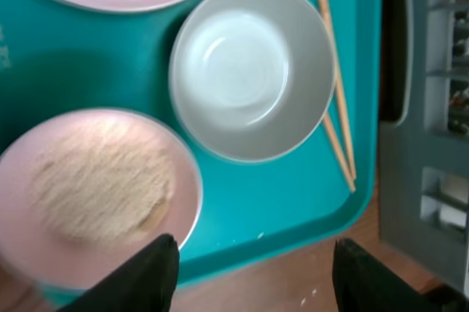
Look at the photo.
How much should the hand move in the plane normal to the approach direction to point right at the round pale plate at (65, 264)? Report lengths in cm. 12.6 centimetres left / 9.2 centimetres down
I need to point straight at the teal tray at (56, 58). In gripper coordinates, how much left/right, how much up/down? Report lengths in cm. 13.2 centimetres left / 3.1 centimetres up
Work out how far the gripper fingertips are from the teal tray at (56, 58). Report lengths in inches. 7.6 inches
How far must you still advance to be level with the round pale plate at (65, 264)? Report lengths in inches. 3.0 inches
